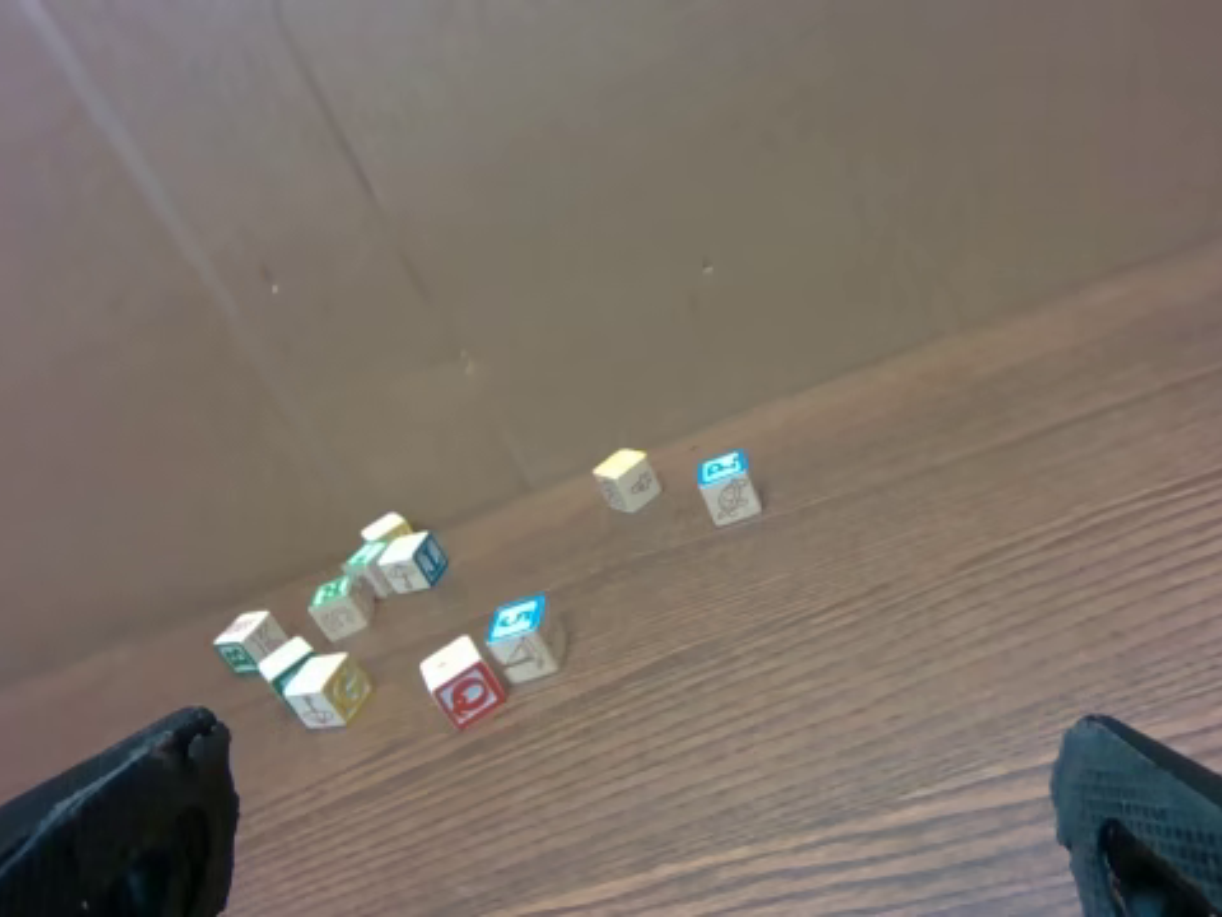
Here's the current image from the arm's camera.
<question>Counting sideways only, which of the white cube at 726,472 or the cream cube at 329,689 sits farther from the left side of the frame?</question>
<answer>the white cube</answer>
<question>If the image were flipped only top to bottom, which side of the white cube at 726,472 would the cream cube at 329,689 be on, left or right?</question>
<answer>left</answer>
